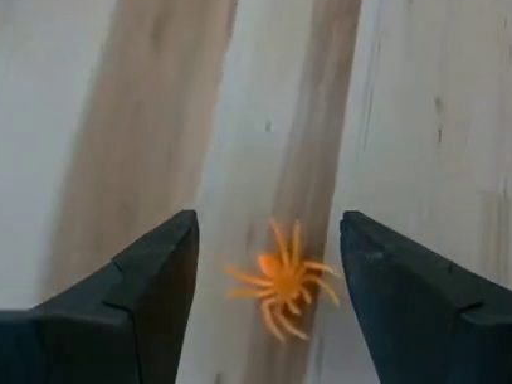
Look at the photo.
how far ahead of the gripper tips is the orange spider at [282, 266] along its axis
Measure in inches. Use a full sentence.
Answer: Depth-wise, along the approach, the orange spider at [282, 266] lies in front of the fingers by 0.5 in.
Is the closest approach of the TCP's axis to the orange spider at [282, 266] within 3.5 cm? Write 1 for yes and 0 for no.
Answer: 1
